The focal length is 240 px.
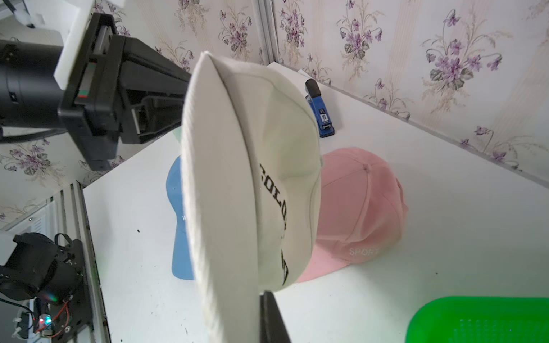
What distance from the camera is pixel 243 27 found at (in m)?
0.760

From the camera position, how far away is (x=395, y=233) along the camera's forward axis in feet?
1.268

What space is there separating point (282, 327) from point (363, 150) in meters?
0.383

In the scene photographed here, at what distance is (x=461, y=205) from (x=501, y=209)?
5.3cm

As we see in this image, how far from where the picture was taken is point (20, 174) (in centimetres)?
55.9

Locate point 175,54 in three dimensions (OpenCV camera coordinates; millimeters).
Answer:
(-288, -316, 668)

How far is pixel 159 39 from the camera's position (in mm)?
624

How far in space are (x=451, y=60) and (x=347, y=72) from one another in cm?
23.8

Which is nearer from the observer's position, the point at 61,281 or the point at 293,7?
the point at 61,281

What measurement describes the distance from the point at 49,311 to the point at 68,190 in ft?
1.094

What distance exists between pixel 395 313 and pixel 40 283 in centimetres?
56.7

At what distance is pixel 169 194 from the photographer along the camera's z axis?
1.445 feet

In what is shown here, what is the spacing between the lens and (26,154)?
21.63 inches

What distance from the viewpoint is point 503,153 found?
0.494 m

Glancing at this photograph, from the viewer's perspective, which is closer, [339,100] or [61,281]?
[61,281]

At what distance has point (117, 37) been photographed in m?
0.166

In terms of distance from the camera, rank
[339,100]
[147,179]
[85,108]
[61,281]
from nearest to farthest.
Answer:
[85,108], [61,281], [147,179], [339,100]

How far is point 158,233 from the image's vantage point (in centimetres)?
50.3

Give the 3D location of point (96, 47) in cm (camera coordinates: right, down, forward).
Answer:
(-12.7, -8.3, 15.8)

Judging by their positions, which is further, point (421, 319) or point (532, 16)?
point (532, 16)

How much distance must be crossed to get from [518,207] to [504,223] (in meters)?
0.040

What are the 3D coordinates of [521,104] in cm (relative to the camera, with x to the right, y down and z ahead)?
(39.8, -10.3, 43.7)

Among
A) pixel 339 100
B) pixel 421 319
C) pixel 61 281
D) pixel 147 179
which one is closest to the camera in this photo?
pixel 421 319
